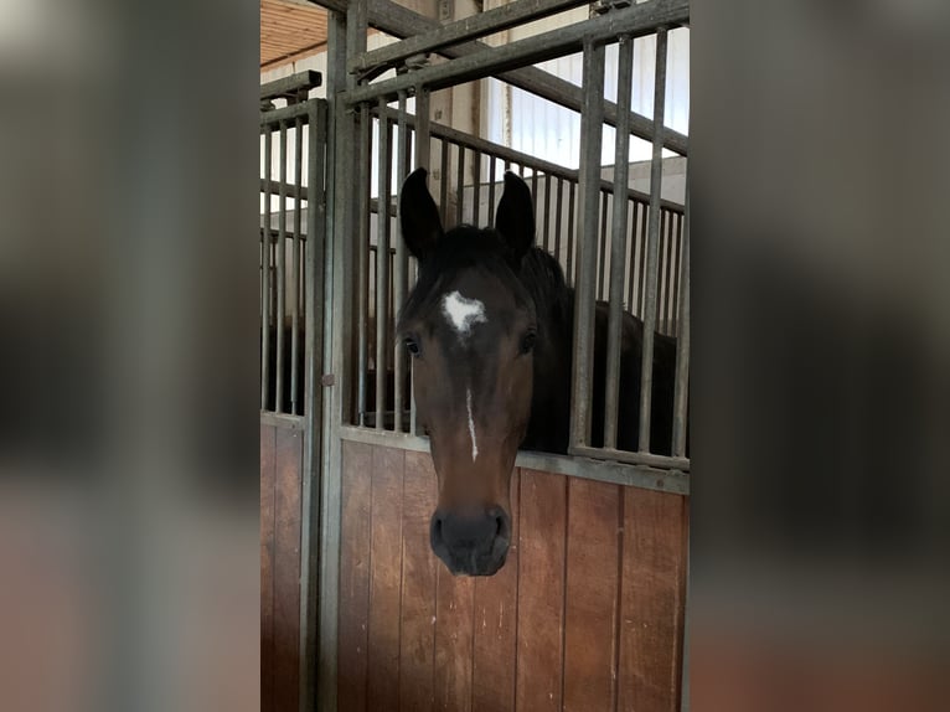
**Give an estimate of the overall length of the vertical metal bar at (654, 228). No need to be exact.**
0.9 metres

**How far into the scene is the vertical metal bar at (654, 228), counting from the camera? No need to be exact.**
1.9 metres

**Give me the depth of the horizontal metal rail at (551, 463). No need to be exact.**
2.1 metres

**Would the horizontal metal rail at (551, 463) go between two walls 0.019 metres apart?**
no

